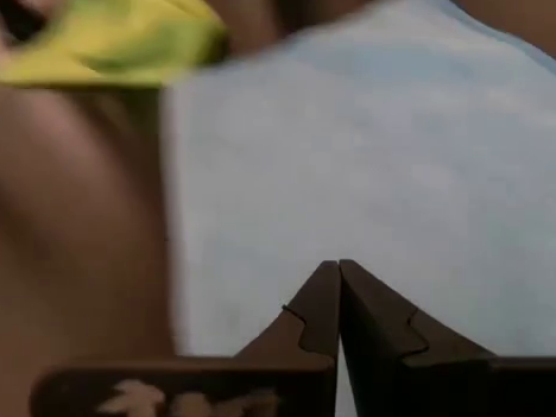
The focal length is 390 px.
- If you measured from the camera, how much farther would pixel (277, 80) be than pixel (408, 102)? Use centimeters.
- 6 centimetres
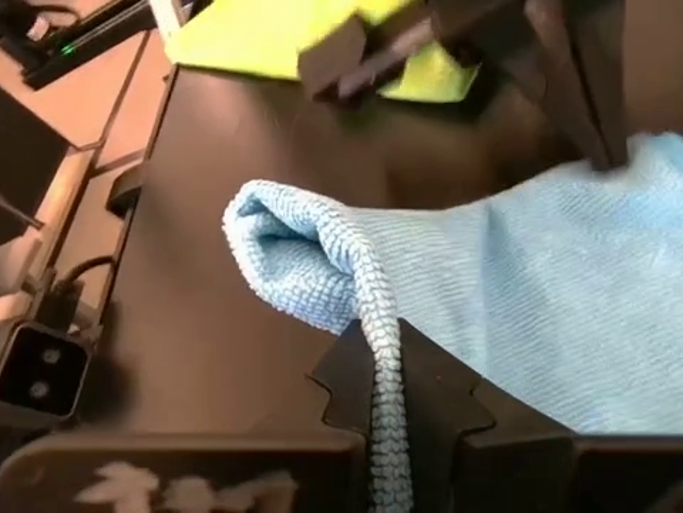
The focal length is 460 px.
- If you measured from the camera, how much farther would pixel (278, 81) be than pixel (84, 366)? Use centimeters.
- 7 centimetres
